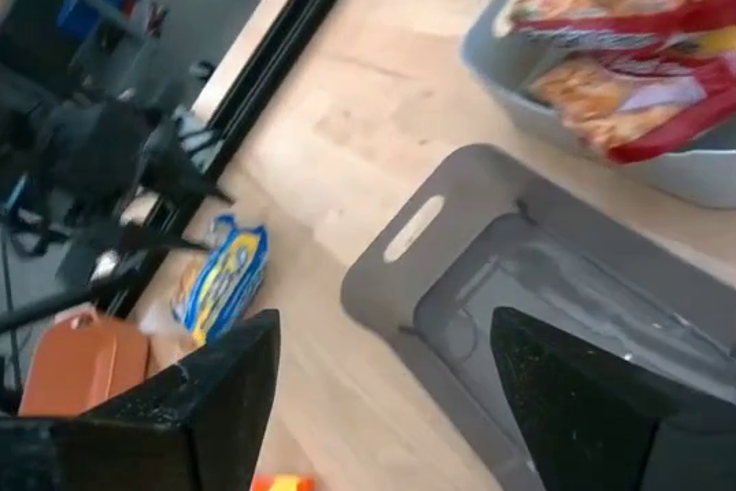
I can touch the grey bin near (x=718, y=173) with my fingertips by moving 17.4 centimetres to the right, 1.5 centimetres up and 11.9 centimetres forward.
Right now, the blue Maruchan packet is 36.8 centimetres from the gripper tips.
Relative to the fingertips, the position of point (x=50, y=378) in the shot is lower.
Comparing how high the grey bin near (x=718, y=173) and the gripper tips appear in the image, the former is higher.
